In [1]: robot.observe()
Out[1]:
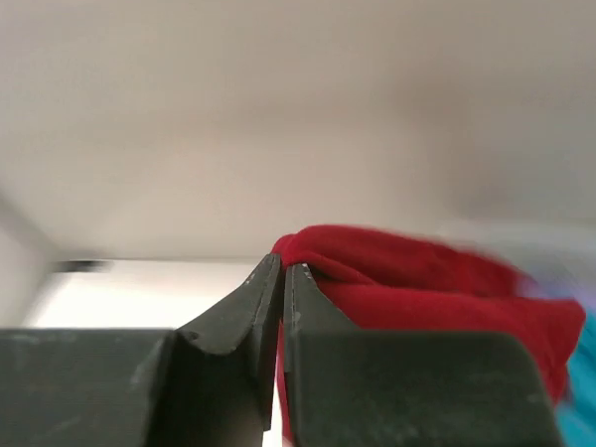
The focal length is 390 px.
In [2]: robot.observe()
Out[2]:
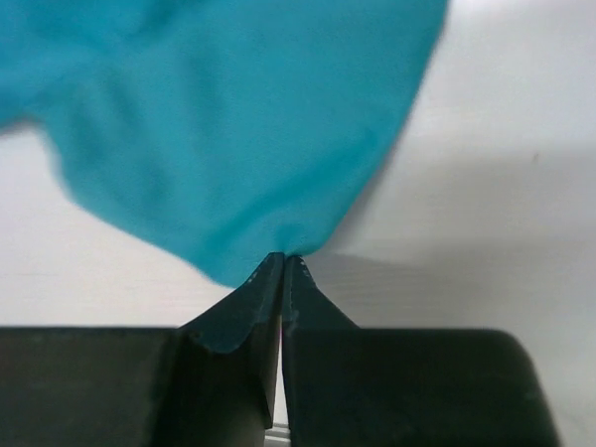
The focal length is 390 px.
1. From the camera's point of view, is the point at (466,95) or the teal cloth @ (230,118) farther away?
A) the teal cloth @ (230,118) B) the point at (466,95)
A)
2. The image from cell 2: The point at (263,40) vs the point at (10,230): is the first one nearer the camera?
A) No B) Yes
B)
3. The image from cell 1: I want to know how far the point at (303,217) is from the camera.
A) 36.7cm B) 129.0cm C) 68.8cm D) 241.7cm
C)
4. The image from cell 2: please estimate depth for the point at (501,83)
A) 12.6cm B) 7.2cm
A)
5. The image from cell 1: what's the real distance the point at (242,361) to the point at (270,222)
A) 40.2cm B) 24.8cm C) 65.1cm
C)
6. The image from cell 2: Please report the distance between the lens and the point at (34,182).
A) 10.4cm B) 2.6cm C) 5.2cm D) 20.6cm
D)
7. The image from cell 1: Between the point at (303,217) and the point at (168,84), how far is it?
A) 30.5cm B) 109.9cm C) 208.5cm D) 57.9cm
A)
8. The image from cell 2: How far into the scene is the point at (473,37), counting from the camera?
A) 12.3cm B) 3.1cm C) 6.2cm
A)
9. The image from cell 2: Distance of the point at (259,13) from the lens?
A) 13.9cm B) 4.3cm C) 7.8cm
A)
